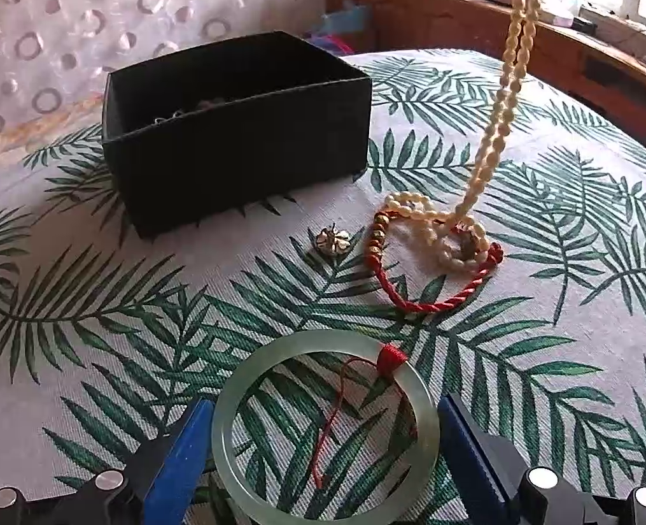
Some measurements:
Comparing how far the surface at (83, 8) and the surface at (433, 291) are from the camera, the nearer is the surface at (433, 291).
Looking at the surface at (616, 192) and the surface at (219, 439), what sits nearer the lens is the surface at (219, 439).
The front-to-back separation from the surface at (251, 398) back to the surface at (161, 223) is 53 mm.
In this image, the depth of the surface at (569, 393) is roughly 121 mm.
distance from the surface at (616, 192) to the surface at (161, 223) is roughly 288 mm
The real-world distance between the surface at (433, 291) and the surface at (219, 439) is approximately 99 mm.
